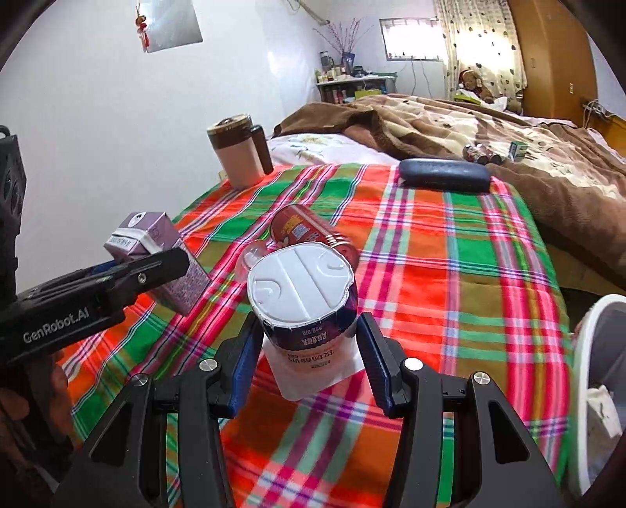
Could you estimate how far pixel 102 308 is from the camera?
6.9cm

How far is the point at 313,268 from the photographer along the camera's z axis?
105mm

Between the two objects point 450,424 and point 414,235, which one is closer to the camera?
point 450,424

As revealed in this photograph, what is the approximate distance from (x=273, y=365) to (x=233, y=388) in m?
0.057

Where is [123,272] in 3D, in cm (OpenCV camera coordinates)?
(-9.0, 0.7, 9.3)

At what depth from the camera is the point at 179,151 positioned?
1063 mm

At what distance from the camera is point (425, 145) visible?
57.8 cm

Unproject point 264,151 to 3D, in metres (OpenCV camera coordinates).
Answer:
(-0.073, -0.184, 0.379)

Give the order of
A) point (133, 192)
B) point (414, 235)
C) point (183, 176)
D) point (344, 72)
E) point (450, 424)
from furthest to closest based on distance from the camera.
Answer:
point (344, 72) > point (183, 176) > point (133, 192) > point (414, 235) > point (450, 424)

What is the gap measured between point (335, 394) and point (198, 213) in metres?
0.375

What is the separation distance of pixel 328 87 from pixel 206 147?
62.09 inches

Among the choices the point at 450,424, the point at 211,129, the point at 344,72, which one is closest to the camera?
the point at 450,424

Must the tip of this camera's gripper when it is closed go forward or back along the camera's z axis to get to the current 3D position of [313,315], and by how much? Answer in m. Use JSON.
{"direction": "back", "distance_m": 0.039}

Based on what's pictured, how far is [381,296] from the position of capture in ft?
0.619

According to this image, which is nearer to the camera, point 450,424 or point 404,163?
point 450,424

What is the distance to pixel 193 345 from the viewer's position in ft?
0.619

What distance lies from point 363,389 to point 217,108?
154.3 cm

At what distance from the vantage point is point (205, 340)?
0.624ft

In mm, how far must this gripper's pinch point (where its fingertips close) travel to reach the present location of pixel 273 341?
32

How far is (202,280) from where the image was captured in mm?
163

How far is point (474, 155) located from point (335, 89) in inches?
82.56

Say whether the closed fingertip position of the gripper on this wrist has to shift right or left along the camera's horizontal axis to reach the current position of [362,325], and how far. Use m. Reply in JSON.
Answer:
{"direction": "right", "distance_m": 0.024}

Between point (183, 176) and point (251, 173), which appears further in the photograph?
point (183, 176)

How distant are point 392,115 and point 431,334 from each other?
0.918 m

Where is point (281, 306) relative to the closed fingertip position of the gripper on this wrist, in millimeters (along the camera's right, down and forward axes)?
(-11, -18, -35)

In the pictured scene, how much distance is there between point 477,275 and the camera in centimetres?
17.4

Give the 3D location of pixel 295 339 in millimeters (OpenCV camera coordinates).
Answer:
(-5, 32, 93)
